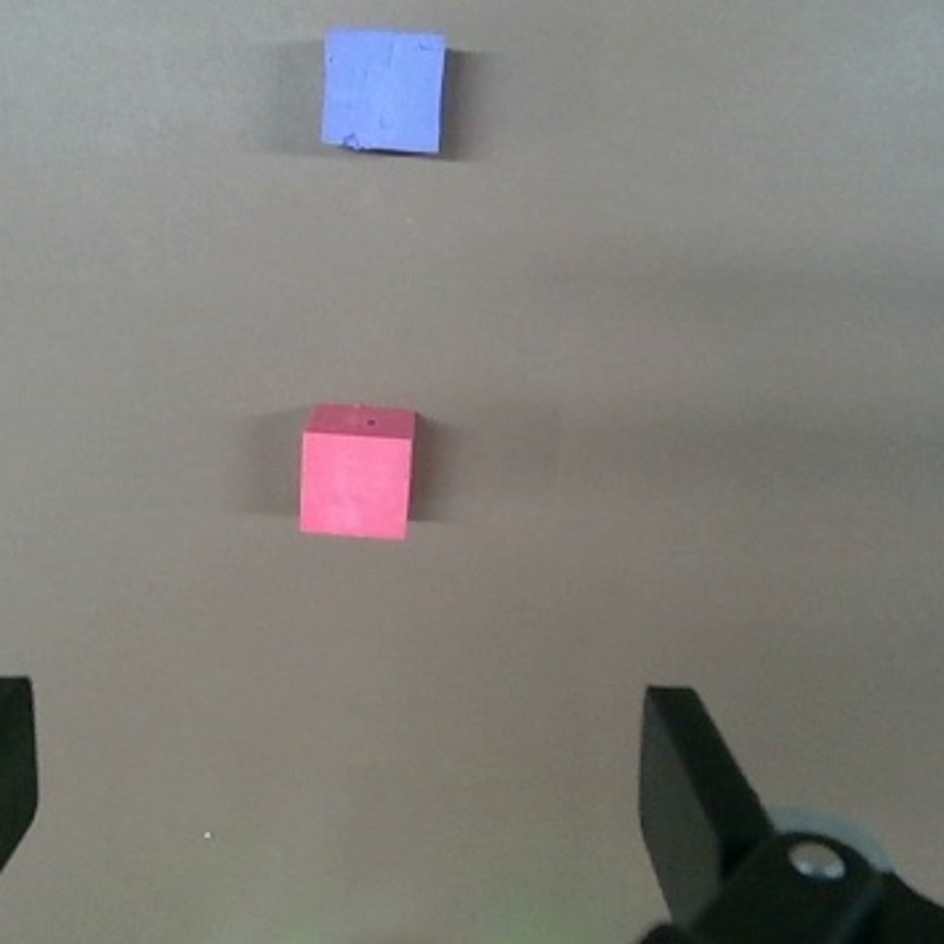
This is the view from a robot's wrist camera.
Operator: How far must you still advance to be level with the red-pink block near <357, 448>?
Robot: 404 millimeters.
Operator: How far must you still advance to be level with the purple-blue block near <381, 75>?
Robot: 380 millimeters.
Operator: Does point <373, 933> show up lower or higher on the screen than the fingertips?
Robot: Lower.
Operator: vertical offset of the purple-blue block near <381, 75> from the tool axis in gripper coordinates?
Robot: Up: 172 millimeters.
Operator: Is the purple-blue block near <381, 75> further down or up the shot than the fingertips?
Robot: Up.
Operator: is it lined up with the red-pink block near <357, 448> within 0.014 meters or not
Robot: No.
